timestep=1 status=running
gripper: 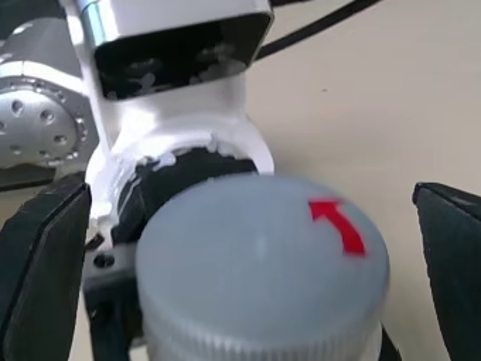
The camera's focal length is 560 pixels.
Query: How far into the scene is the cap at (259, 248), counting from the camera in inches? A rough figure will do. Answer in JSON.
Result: {"answer_in": 4}
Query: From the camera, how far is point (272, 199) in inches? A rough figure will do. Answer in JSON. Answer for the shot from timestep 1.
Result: {"answer_in": 5}
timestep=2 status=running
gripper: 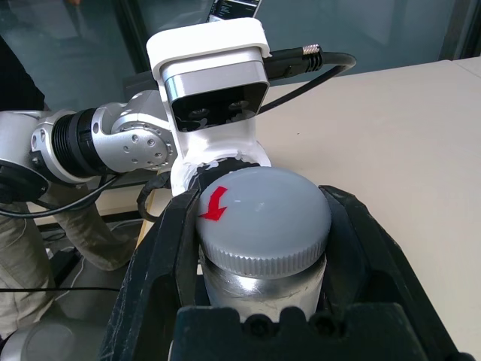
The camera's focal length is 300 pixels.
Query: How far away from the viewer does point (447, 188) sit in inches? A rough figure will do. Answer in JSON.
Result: {"answer_in": 14}
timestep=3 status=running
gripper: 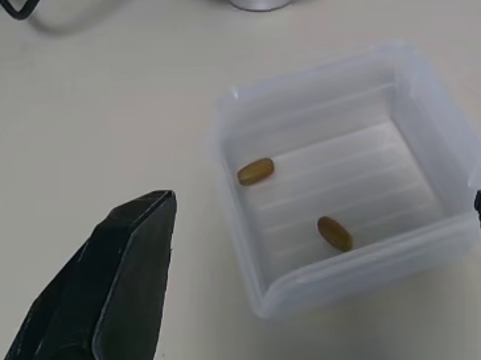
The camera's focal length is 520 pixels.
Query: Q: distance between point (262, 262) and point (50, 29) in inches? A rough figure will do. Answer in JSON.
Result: {"answer_in": 9}
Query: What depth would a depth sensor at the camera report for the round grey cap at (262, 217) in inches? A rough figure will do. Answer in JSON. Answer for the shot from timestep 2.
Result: {"answer_in": 4}
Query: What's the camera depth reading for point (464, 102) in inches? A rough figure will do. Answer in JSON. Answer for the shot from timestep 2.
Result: {"answer_in": 20}
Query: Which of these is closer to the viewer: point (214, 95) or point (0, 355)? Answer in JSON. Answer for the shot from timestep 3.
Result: {"answer": "point (0, 355)"}
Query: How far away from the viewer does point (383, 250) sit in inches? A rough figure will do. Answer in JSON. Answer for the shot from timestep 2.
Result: {"answer_in": 3}
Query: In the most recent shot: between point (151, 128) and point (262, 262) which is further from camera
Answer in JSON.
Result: {"answer": "point (151, 128)"}
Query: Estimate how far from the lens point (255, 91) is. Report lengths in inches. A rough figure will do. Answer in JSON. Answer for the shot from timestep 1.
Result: {"answer_in": 21}
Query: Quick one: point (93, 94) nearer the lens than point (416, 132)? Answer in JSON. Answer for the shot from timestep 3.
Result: {"answer": false}
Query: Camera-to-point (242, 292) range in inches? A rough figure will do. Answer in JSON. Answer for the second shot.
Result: {"answer_in": 4}
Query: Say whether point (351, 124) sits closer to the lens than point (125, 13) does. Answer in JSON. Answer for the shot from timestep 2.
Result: {"answer": true}
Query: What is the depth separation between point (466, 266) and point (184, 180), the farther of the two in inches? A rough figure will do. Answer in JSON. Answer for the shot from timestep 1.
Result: {"answer_in": 2}
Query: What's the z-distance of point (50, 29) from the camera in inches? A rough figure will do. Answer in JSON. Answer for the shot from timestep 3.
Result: {"answer_in": 14}
